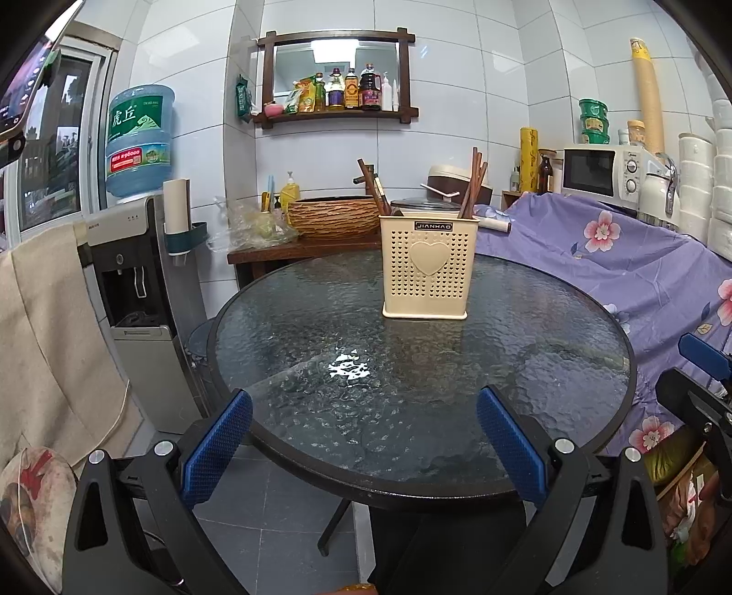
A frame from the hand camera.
Is it the case that the surface at (x=137, y=412) lies farther from the camera than the surface at (x=519, y=172)? (Y/N)
N.
Compute the depth of the surface at (x=157, y=477) in camera coordinates. Give it in m. No need to be exact.
0.05
Which is further off, the surface at (x=379, y=462) or the surface at (x=572, y=191)?
surface at (x=572, y=191)
Please compare the surface at (x=541, y=340) and the surface at (x=556, y=151) and say which is nearer to the camera.
surface at (x=541, y=340)
